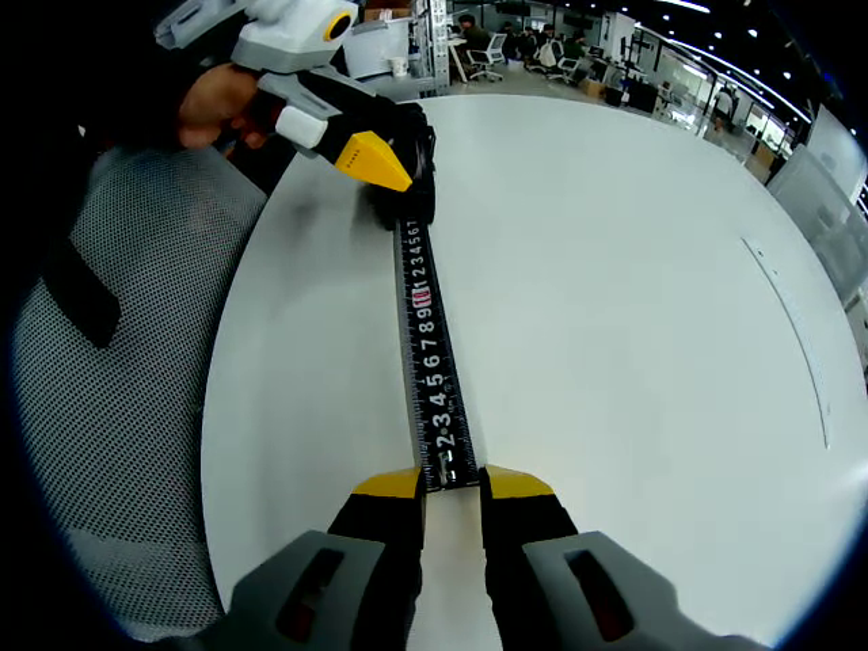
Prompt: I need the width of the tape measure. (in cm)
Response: 2.3 cm

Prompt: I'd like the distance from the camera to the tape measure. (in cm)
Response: 12.5 cm

